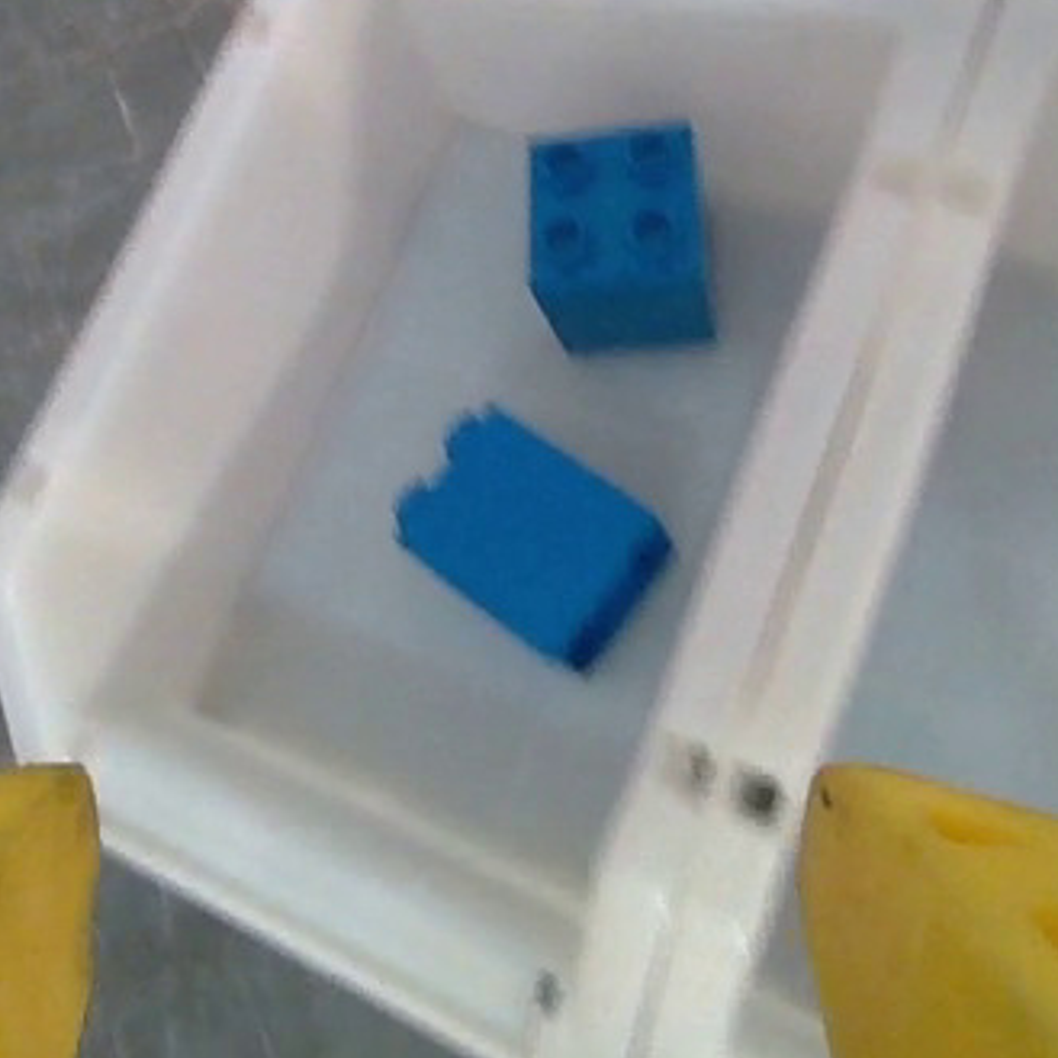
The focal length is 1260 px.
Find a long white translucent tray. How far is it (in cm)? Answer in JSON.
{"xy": [451, 821], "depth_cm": 24.3}
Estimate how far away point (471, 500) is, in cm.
23.0
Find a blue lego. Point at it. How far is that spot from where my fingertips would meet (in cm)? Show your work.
Where the fingertips would meet: pixel (452, 825), depth ≈ 9.3 cm
Blue lego: pixel (516, 525), depth ≈ 22.6 cm
Forward = object depth - fingertip depth = 22.6 - 9.3 = 13.3 cm
Right of the fingertips ≈ 1.2 cm
Down from the fingertips ≈ -0.4 cm
Total distance = √(forward² + right² + down²) = √(13.3² + 1.2² + (-0.4)²) = 13.4 cm
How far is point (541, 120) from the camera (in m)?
0.271
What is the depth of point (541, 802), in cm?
24.0
